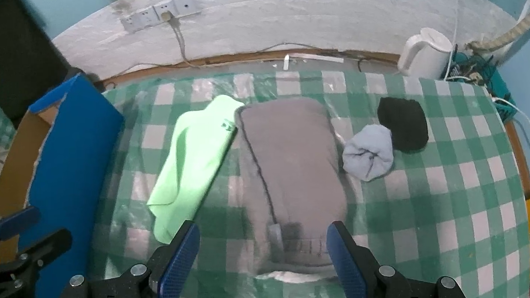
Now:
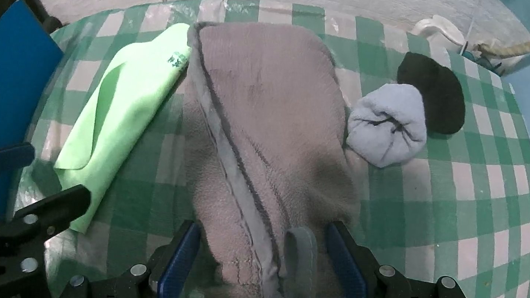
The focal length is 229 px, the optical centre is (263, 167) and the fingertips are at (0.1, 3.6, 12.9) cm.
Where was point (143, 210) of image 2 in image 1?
[221, 224]
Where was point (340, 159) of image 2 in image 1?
[336, 181]
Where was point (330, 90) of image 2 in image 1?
[325, 138]
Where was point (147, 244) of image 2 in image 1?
[226, 245]
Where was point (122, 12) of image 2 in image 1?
[172, 84]
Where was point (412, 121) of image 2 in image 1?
[380, 151]
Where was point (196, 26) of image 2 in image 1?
[238, 110]
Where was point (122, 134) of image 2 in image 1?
[199, 177]
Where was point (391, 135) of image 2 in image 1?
[370, 160]
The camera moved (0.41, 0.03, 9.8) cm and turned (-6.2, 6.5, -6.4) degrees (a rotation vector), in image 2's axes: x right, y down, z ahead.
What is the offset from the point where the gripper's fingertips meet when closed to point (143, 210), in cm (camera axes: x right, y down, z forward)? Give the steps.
Same point in image 1: (221, 224)
Lens distortion: too large to triangulate
Depth by eye ≈ 13.5 cm
Right of the camera ≈ -8.0 cm
Down from the camera ≈ 2.8 cm
From the fingertips = (right, down, depth) - fingertips = (-8.0, 2.8, 13.5) - (0.1, 3.6, 12.9) = (-8.1, -0.8, 0.6) cm
Between the fingers? no
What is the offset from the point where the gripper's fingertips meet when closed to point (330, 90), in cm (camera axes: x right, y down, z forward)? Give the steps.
Same point in image 1: (325, 138)
Lens distortion: too large to triangulate
Depth by eye ≈ 13.1 cm
Right of the camera ≈ 4.1 cm
Down from the camera ≈ -4.8 cm
From the fingertips = (right, down, depth) - fingertips = (4.1, -4.8, 13.1) - (0.1, 3.6, 12.9) = (4.0, -8.4, 0.2) cm
Between the fingers? no
